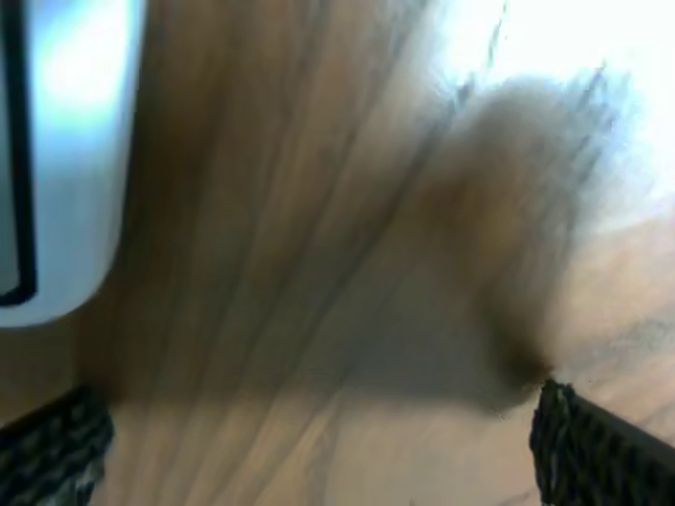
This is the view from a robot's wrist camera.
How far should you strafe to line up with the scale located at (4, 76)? 1.0in left
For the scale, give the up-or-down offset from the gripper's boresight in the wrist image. 2.7in up
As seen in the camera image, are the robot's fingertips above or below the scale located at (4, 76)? below
